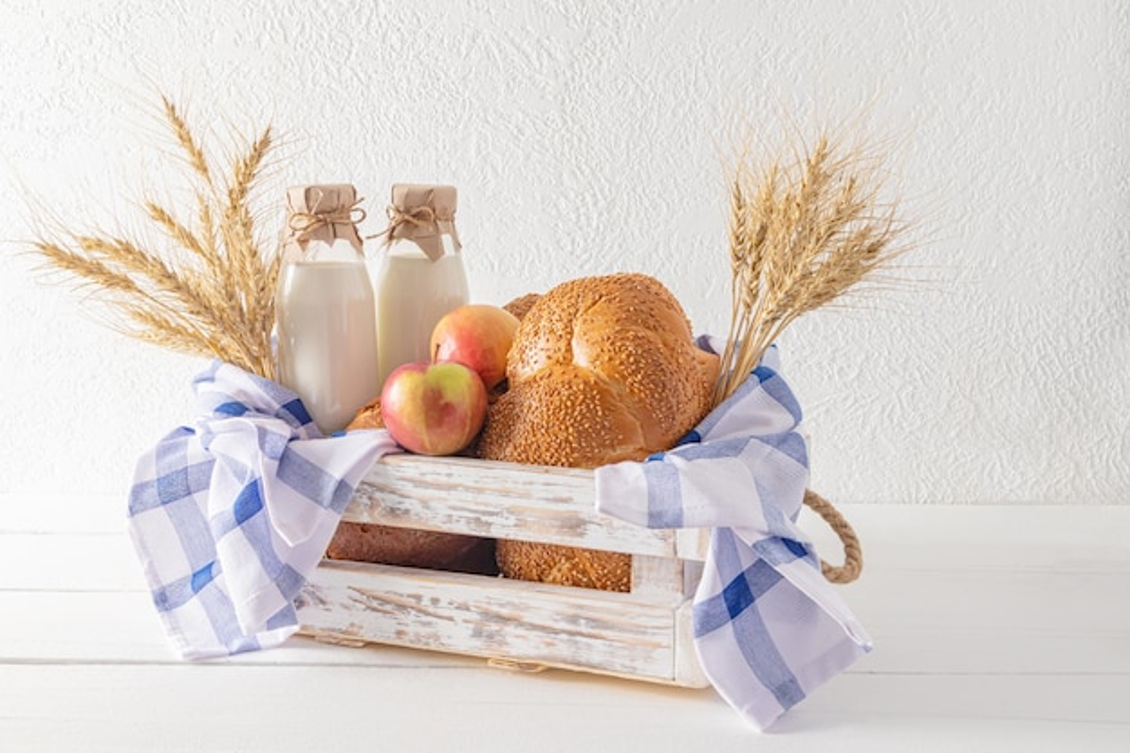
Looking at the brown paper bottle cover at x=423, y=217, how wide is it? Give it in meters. Just about 0.063 m.
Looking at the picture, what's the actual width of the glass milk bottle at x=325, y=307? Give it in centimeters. Roughly 7.2 cm.
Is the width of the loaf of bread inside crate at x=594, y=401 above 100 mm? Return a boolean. true
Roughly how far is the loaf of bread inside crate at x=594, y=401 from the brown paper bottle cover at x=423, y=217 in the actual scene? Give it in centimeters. Around 23.2 cm, point to point.
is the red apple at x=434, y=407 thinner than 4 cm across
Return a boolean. false
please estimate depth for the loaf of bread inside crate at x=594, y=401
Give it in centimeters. I'd say 135.3 cm.
